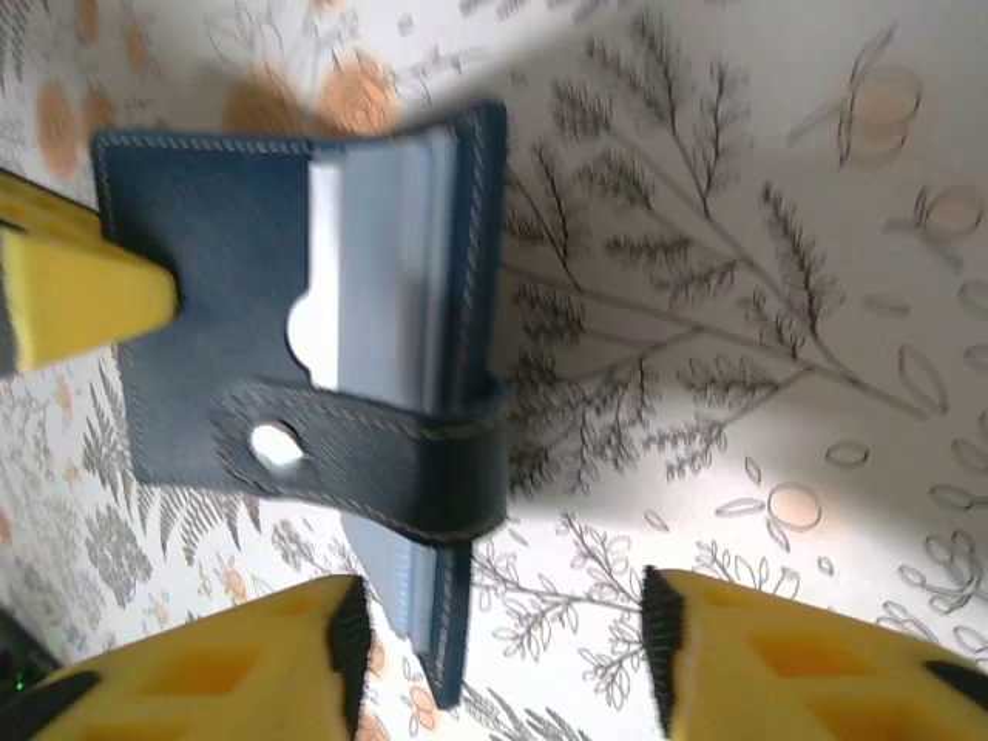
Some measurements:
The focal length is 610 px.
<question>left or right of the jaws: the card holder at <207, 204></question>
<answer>left</answer>
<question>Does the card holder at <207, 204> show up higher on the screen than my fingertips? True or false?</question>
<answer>True.</answer>
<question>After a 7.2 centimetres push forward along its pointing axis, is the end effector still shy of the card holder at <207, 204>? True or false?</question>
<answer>True.</answer>
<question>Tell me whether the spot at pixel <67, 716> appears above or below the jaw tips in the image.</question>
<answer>Below.</answer>
